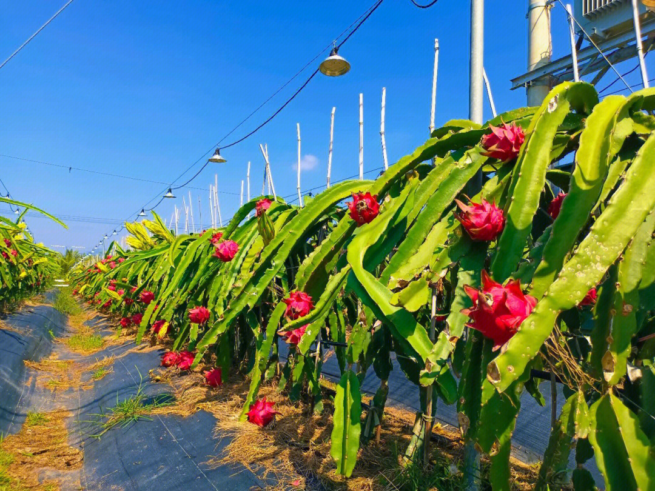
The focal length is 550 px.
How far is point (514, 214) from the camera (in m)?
1.670
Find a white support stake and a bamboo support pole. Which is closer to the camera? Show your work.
White support stake: at (434, 87), depth ≈ 307.2 cm
Bamboo support pole: at (430, 387), depth ≈ 215.7 cm
Compare the depths: 215.7 < 307.2
Closer to the camera: bamboo support pole
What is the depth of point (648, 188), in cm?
150.2
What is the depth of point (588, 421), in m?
1.492
